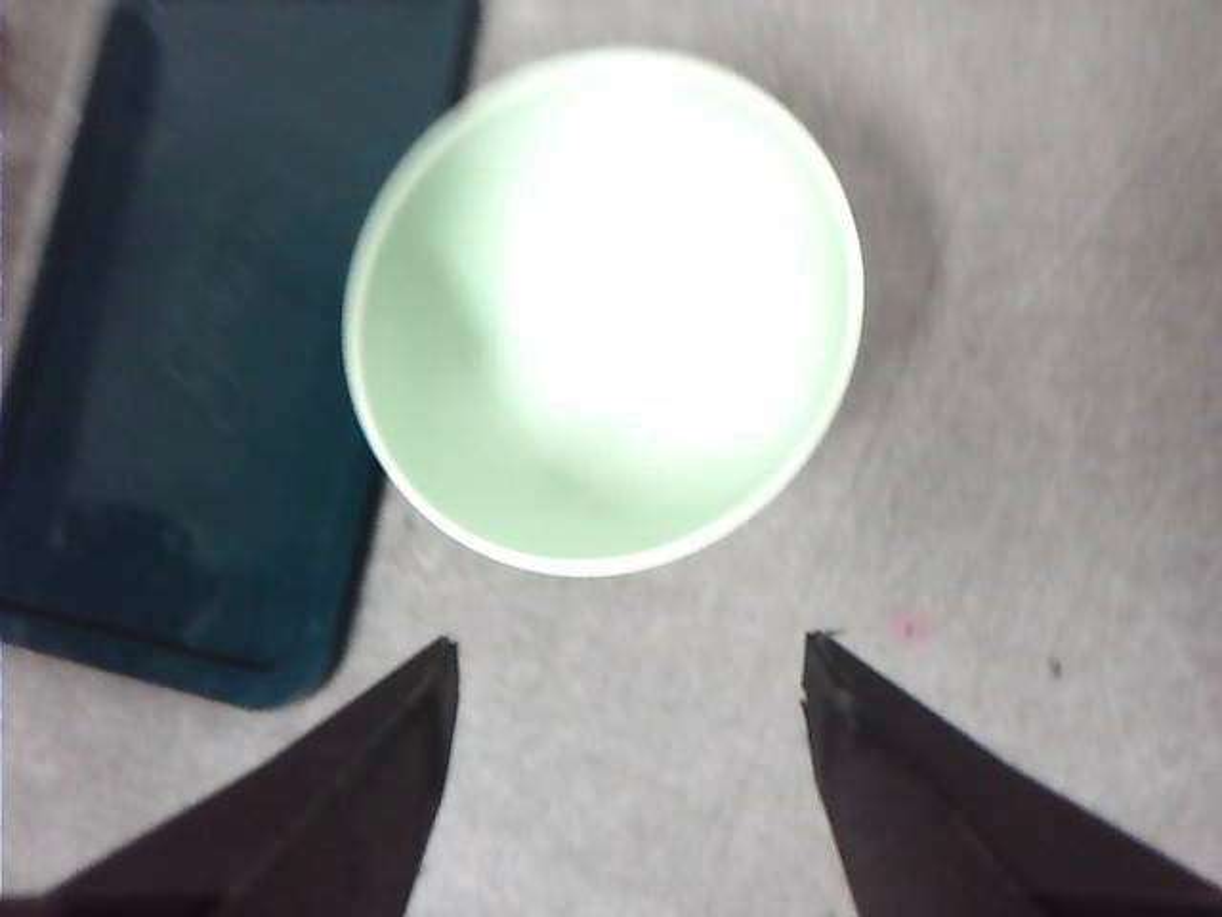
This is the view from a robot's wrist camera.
Compared with the bowl @ (x=600, y=304), is the tray @ (x=210, y=325) further right or left in the photo?
A. right B. left
Answer:
B.
Would the bowl @ (x=600, y=304) be narrow enough for fingers opened to 0.06 m?
A. Yes B. No
Answer:
B.
